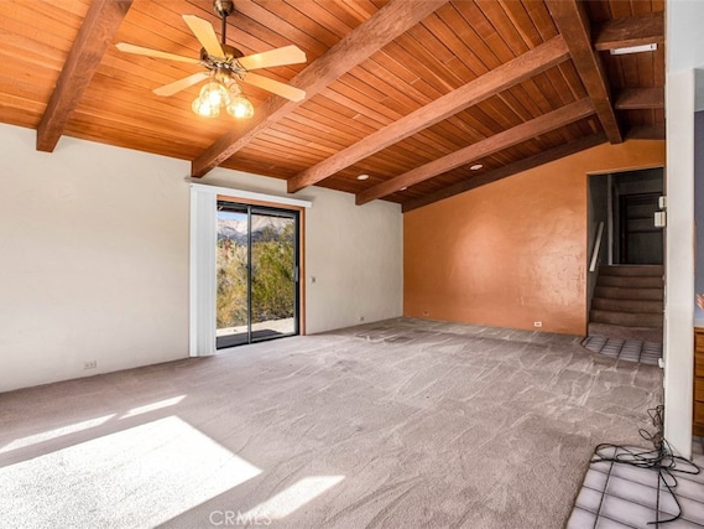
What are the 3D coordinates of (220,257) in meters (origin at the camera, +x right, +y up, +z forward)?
(-2.07, 0.12, 5.33)

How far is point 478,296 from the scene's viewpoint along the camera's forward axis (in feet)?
23.8

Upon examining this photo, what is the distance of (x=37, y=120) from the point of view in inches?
134

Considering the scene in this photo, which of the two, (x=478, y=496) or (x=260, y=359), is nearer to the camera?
(x=478, y=496)

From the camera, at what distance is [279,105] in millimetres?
3458

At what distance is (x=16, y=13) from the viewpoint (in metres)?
2.26

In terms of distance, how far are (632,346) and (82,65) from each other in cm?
730

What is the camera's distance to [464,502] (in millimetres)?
1851

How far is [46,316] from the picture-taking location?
11.7 feet

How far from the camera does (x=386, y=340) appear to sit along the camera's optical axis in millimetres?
5805

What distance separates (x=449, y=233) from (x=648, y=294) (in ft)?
11.9

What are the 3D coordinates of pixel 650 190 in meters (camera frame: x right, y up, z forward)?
(7.32, 1.83, 8.67)

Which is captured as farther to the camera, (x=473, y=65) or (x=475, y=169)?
(x=475, y=169)

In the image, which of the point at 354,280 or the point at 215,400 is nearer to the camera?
the point at 215,400

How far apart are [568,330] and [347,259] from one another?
4225 mm

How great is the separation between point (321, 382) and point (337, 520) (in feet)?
6.67

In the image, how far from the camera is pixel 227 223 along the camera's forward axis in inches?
210

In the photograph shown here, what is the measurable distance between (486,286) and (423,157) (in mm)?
3067

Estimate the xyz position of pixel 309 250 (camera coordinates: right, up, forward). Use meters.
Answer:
(-0.78, 0.25, 6.29)

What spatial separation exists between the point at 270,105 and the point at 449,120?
2385mm

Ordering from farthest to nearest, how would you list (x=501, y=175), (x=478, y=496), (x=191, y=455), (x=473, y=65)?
(x=501, y=175)
(x=473, y=65)
(x=191, y=455)
(x=478, y=496)

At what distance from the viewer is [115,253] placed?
4049 mm

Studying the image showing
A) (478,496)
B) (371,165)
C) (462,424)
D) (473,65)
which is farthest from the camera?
(371,165)
